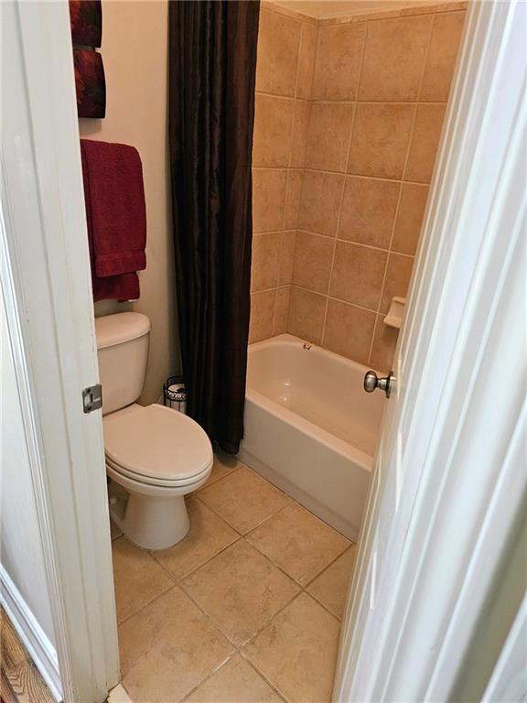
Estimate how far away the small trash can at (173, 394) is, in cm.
214.6
